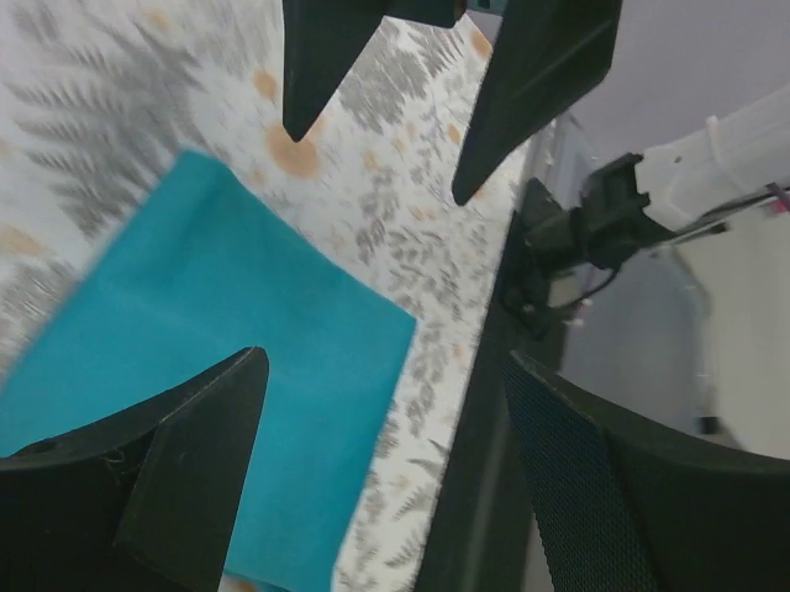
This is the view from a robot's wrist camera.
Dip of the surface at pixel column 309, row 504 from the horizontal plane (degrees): 2°
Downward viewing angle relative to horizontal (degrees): 46°
